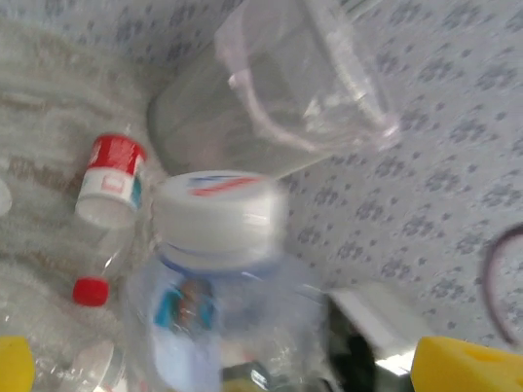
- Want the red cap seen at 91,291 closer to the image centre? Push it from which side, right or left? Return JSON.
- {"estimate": "left"}
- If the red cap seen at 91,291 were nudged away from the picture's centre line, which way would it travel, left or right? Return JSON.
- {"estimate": "left"}
